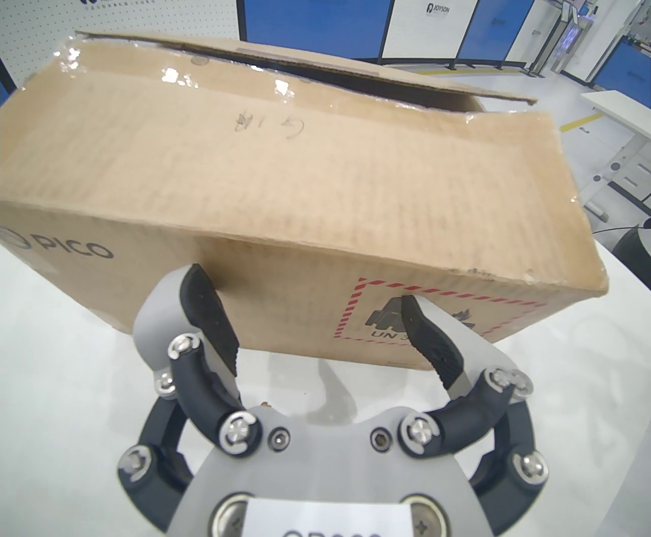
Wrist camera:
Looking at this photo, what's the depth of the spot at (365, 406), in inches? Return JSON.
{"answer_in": 8.2}
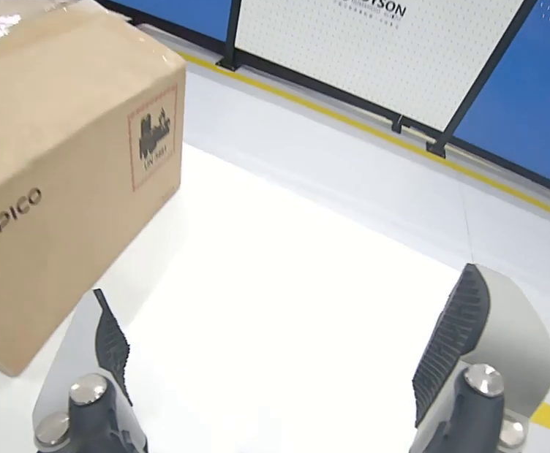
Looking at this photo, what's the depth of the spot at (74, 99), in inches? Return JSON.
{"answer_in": 11.5}
